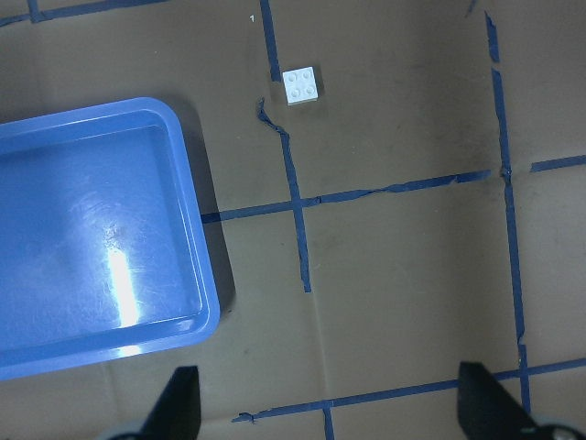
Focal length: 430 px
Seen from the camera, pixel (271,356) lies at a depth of forty-nine centimetres.
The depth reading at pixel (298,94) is forty-four centimetres.
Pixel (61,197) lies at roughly forty-seven centimetres from the camera.
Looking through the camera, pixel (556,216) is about forty-eight centimetres away.
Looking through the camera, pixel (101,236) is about forty-seven centimetres away.
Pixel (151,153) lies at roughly forty-six centimetres from the camera.
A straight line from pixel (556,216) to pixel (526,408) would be twenty-three centimetres long.
